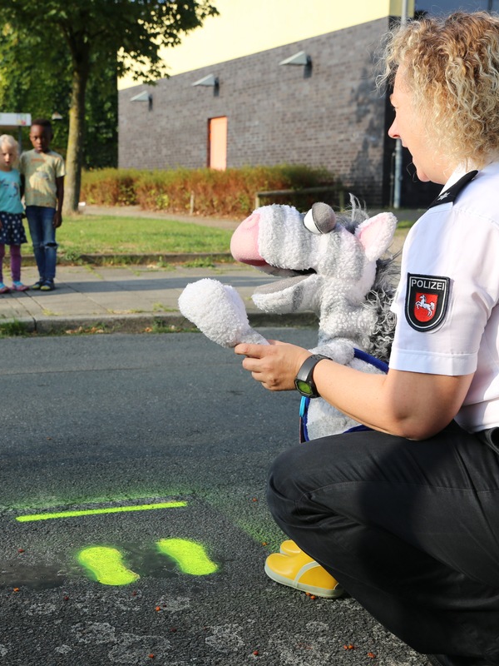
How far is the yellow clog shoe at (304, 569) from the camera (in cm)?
286.9
